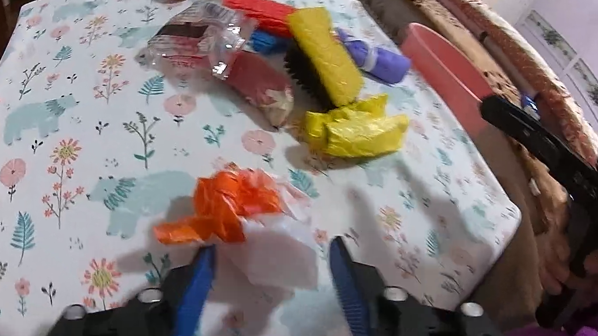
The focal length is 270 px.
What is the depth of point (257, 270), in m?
0.113
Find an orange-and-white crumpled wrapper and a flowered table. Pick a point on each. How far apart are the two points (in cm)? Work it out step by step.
Orange-and-white crumpled wrapper: pixel (232, 212), depth ≈ 10.9 cm
Flowered table: pixel (56, 124), depth ≈ 14.4 cm
Gap across the image ≈ 14.6 cm
Depth gap = 14.4 - 10.9 = 3.5 cm
Total distance = √(gap across the image² + depth gap²) = √(14.6² + 3.5²) = 15.0 cm
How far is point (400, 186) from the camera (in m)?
0.206
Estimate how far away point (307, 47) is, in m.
0.174
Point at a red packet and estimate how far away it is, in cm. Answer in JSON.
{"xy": [263, 84], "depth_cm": 19.2}
